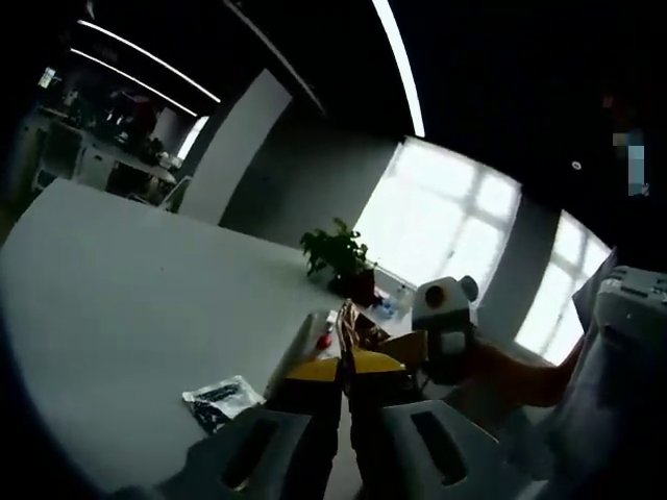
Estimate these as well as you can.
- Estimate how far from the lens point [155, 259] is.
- It's 0.43 metres away.
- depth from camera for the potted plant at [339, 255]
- Estimated at 1.10 metres.
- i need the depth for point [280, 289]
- It's roughly 0.78 metres from the lens.
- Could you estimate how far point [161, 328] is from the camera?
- That's 0.27 metres.
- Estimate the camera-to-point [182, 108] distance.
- Estimated at 3.95 metres.
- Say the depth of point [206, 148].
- I'd say 2.14 metres.
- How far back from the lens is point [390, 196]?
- Roughly 2.68 metres.
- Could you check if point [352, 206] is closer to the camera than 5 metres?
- yes
